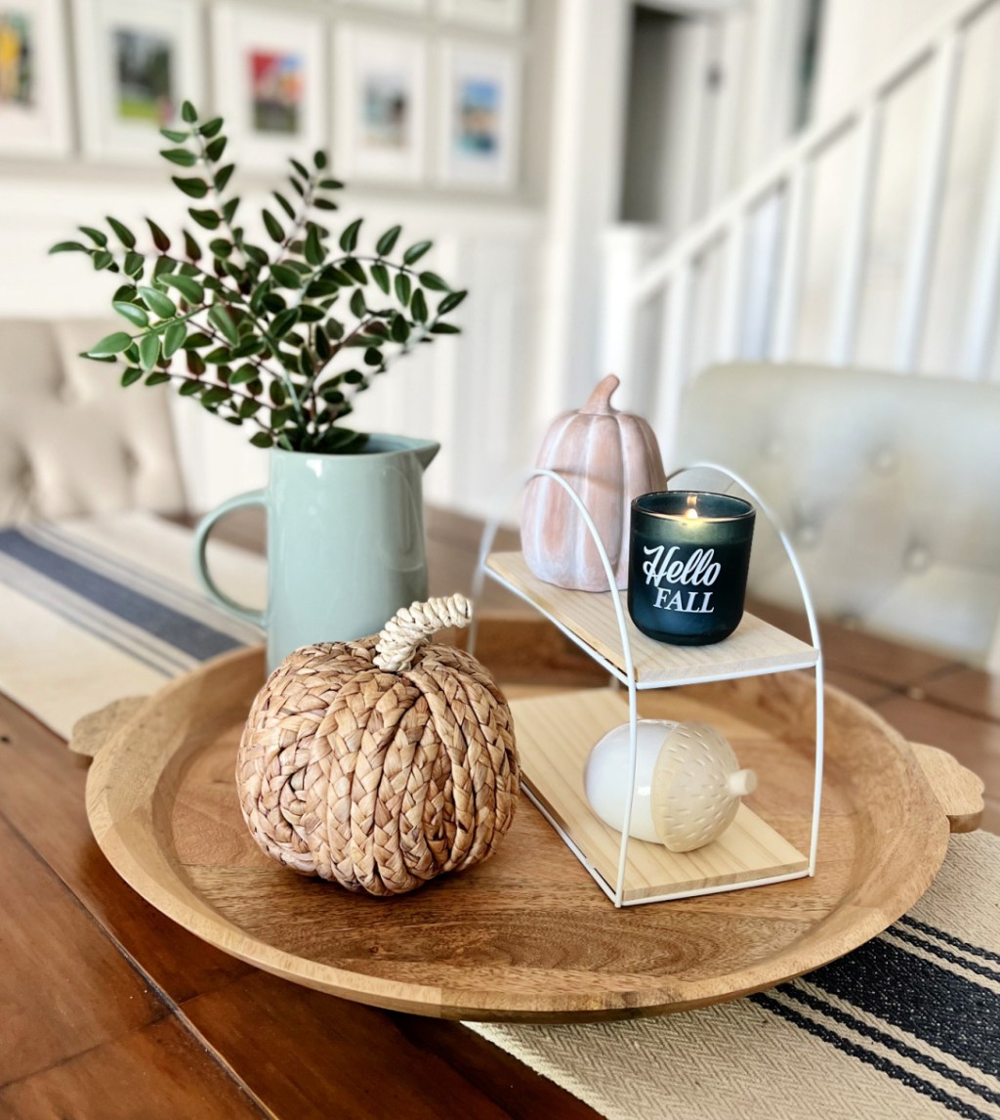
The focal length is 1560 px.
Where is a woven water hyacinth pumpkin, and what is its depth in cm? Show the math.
Pixel: (382, 756)
Edges: (259, 843), (491, 677)
Apparent span = √((491 - 259)² + (843 - 677)²) = 285 px
Real span ≈ 14.7 cm
Depth = focal length · real span / apparent span = 1560 · 14.7 / 285 = 80.5 cm
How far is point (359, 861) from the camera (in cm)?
79.5
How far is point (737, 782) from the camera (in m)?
0.850
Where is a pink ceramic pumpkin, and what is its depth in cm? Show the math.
Pixel: (602, 486)
Edges: (560, 584), (617, 378)
Apparent span = √((617 - 560)² + (584 - 378)²) = 214 px
Real span ≈ 12.6 cm
Depth = focal length · real span / apparent span = 1560 · 12.6 / 214 = 91.9 cm
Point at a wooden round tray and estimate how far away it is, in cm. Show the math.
Pixel: (530, 879)
Edges: (101, 844), (939, 865)
Apparent span = √((939 - 101)² + (865 - 844)²) = 838 px
Real span ≈ 44.8 cm
Depth = focal length · real span / apparent span = 1560 · 44.8 / 838 = 83.4 cm
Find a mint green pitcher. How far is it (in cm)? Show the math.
Pixel: (333, 543)
Edges: (258, 624), (430, 443)
Apparent span = √((430 - 258)² + (624 - 443)²) = 250 px
Real span ≈ 15.8 cm
Depth = focal length · real span / apparent span = 1560 · 15.8 / 250 = 98.6 cm
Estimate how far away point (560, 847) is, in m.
0.887
